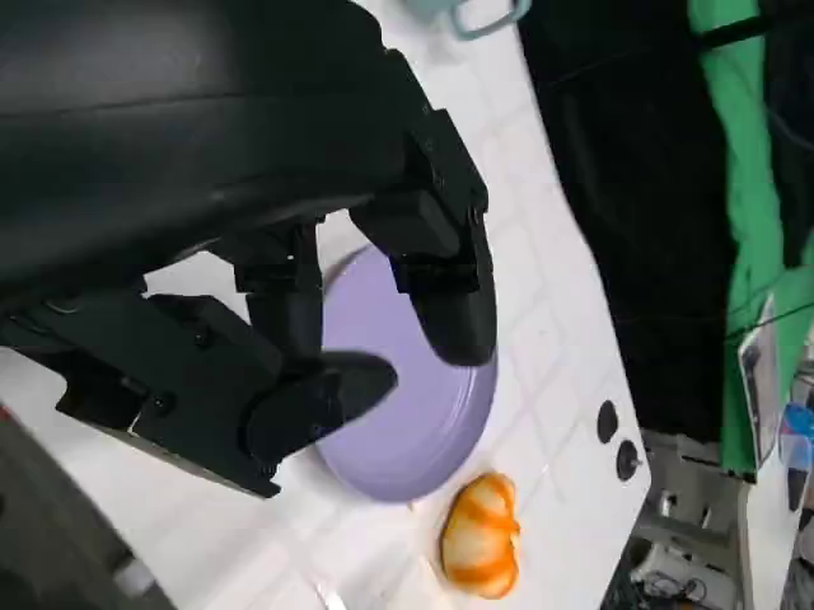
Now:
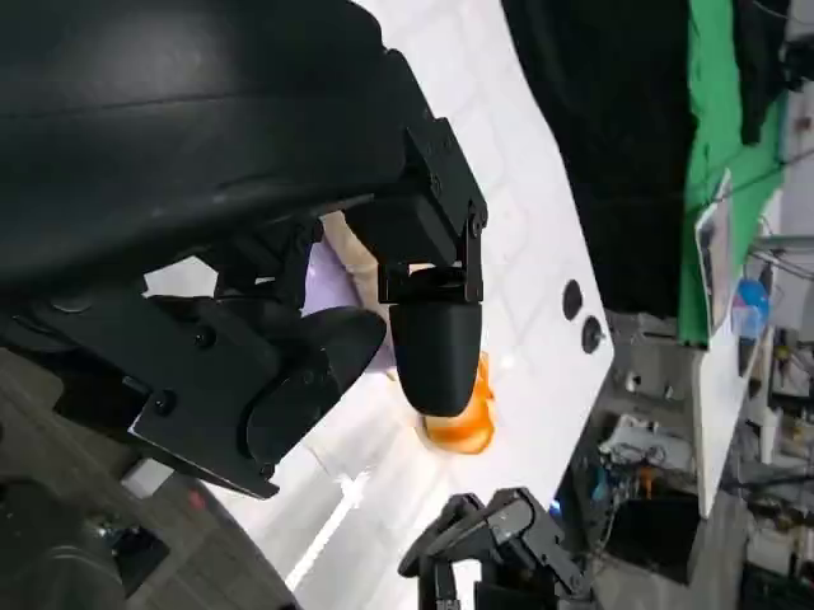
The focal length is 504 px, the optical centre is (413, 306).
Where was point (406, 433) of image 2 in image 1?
[421, 571]
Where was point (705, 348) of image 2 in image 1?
[751, 481]
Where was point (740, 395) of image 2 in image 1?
[793, 533]
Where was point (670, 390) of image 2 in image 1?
[709, 513]
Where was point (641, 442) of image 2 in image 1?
[678, 573]
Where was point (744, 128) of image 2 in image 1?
[786, 253]
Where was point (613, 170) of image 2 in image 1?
[651, 287]
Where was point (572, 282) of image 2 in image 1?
[608, 403]
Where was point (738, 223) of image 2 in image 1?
[783, 346]
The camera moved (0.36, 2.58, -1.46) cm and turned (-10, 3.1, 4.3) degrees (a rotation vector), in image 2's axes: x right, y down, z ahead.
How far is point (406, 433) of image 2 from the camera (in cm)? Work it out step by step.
In image 1: (421, 571)
Lens distortion: small
With the camera's turn undone = (421, 571) rotated by (10, -3.1, -4.3) degrees = (409, 467)
Parallax in y = 467 - 433 = 34 px
Pixels from centre = 467 - 306 = 161 px
Depth = (focal length · move down - pixels from centre · move ahead) / parallax = (504 · 2.58 - 161 · (-1.46)) / 34 = (1300.32 - (-235.06)) / 34 = 1535.38 / 34 = 45.2 cm
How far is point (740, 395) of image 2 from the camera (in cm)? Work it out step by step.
In image 1: (793, 533)
Lens distortion: small
With the camera's turn undone = (793, 533) rotated by (10, -3.1, -4.3) degrees = (744, 403)
Parallax in y = 403 - 395 = 8 px, too small to triangulate
Estimated depth ≈ 144.2 cm
